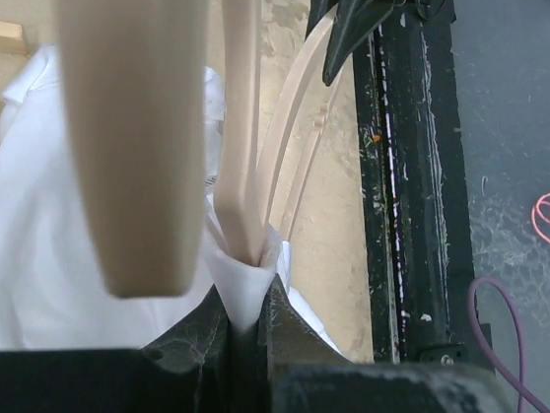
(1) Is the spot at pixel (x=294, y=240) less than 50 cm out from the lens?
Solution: yes
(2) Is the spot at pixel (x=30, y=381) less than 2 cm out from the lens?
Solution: no
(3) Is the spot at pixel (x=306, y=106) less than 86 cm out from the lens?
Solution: yes
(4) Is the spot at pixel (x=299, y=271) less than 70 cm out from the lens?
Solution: yes
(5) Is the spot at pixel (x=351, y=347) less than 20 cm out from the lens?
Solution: no
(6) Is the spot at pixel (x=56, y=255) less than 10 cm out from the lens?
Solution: no
